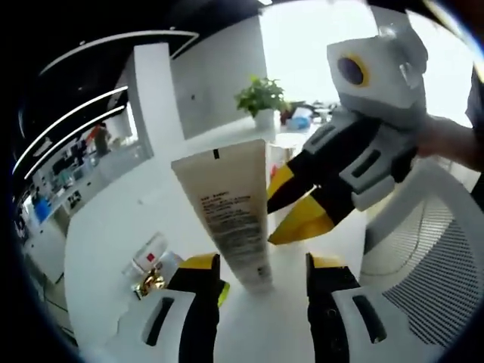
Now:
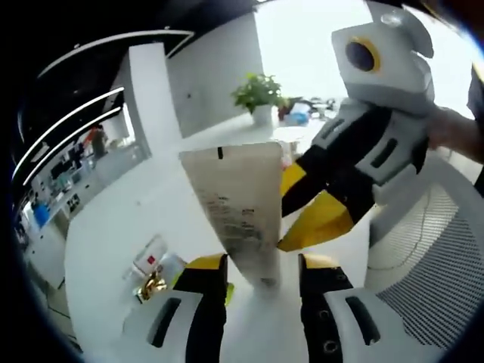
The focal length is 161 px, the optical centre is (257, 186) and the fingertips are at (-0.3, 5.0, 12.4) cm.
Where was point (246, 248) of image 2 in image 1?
[238, 248]
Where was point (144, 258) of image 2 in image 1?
[143, 255]
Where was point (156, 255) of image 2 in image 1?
[156, 252]
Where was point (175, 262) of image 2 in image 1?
[173, 260]
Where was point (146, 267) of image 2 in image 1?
[145, 264]
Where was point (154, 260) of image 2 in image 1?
[154, 257]
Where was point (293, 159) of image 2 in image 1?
[286, 163]
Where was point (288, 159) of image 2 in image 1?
[281, 163]
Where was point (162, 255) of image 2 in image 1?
[162, 253]
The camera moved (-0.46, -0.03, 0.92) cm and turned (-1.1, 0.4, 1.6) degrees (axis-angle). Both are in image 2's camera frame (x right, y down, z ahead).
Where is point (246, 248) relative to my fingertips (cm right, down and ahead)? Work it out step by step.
In image 1: (238, 248)
Lens distortion: small
Without the rotation = (238, 248) rotated by (1.1, -0.4, -1.6) degrees = (239, 245)
Disparity in x = 239 - 246 = -7 px, too small to triangulate
Depth ≈ 9.7 cm
Right of the camera ≈ -0.7 cm
Down from the camera ≈ 3.9 cm
Offset = (right, down, depth) - fingertips = (-0.7, 3.9, 9.7) - (-0.3, 5.0, 12.4) = (-0.4, -1.1, -2.7) cm
Is that point where the fingertips would close? maybe
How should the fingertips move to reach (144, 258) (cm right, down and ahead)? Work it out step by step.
In image 1: (143, 255)
Lens distortion: too large to triangulate
Depth ≈ 20.8 cm
Right of the camera ≈ -19.9 cm
Down from the camera ≈ 12.5 cm
Offset = (right, down, depth) - fingertips = (-19.9, 12.5, 20.8) - (-0.3, 5.0, 12.4) = (-19.6, 7.5, 8.4) cm
Is that point where the fingertips would close? no
